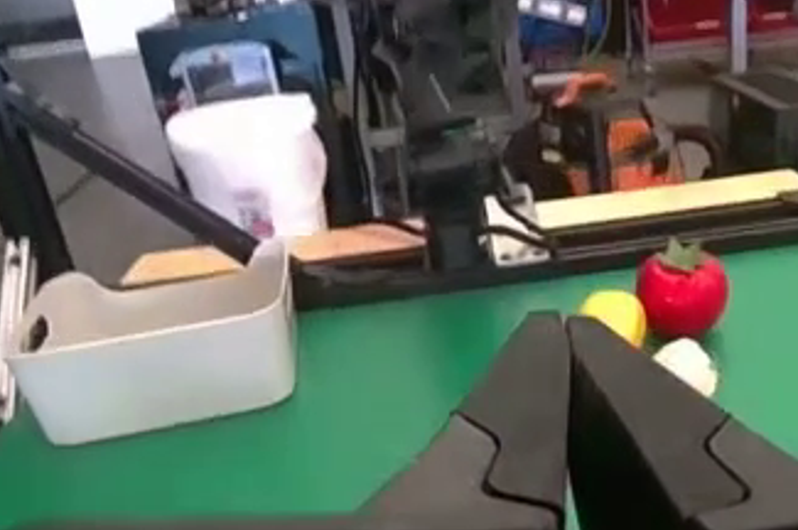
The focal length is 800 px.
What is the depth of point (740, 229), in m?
0.75
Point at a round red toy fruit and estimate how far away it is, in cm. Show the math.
Pixel: (681, 283)
Endpoints: (648, 324), (714, 258)
Size in the image = sqrt((714 - 648)^2 + (324 - 258)^2) = 93 px
Actual size: about 7.0 cm
Depth = focal length * actual size / size in the image = 800 * 7.0 / 93 = 60.2 cm
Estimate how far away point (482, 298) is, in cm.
71.0
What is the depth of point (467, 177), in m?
0.69
